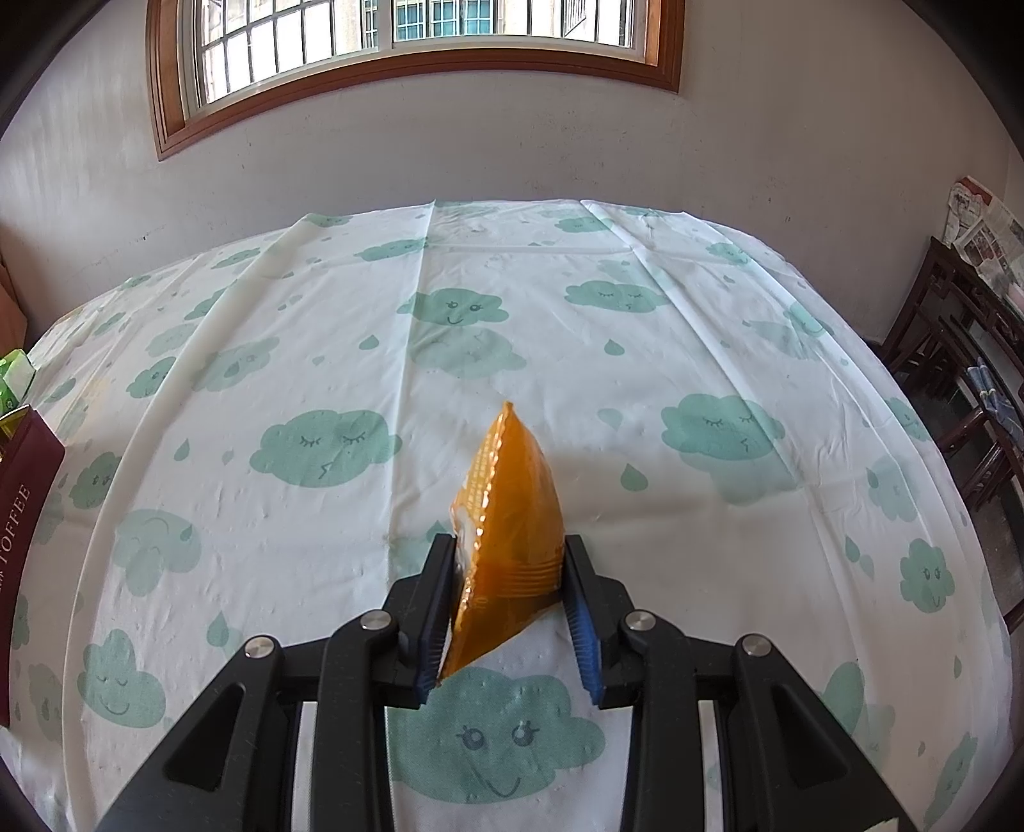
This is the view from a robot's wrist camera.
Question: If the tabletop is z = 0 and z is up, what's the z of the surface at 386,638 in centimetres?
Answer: Its height is 5 centimeters.

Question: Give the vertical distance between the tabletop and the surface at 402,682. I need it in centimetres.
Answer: It's 5 centimeters up.

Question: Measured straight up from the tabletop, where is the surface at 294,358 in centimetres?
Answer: It's 0 centimeters up.

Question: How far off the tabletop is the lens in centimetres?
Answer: The camera is at 12 centimeters.

